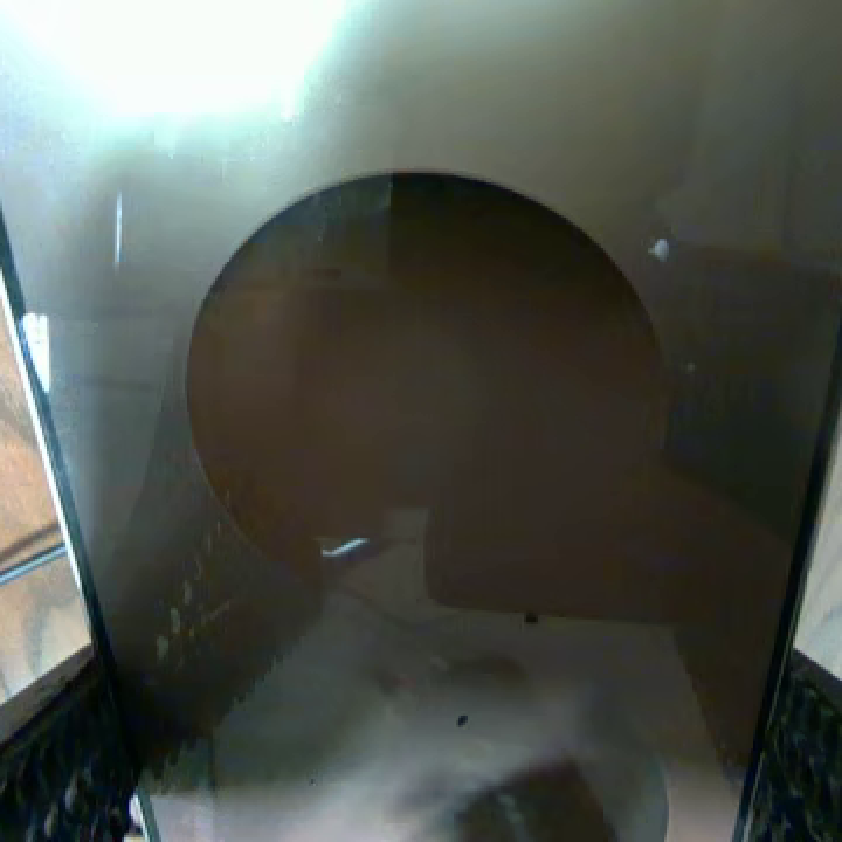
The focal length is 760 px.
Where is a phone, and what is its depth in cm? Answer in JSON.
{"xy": [431, 249], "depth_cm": 7.2}
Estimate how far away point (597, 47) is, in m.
0.064
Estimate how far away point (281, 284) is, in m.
0.074
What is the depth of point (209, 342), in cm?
7.6
